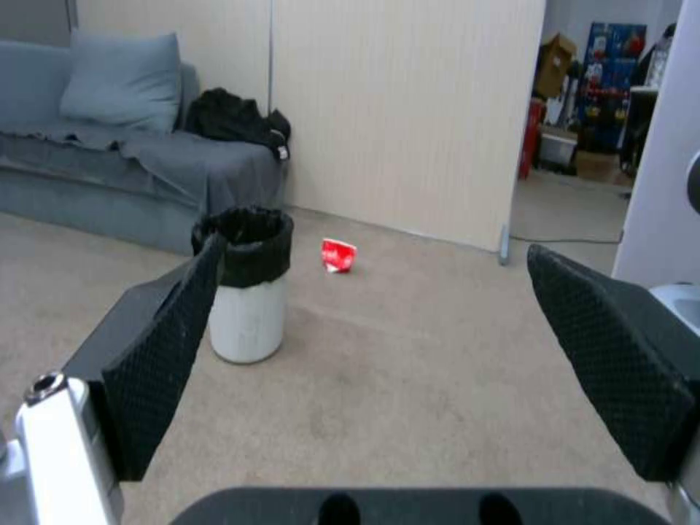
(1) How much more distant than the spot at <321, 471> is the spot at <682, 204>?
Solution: 75 cm.
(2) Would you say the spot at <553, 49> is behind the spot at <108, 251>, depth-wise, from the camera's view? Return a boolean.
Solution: True
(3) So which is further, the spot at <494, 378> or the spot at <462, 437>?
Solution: The spot at <494, 378>, I'd say.
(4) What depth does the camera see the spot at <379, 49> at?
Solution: It's 176 cm away.
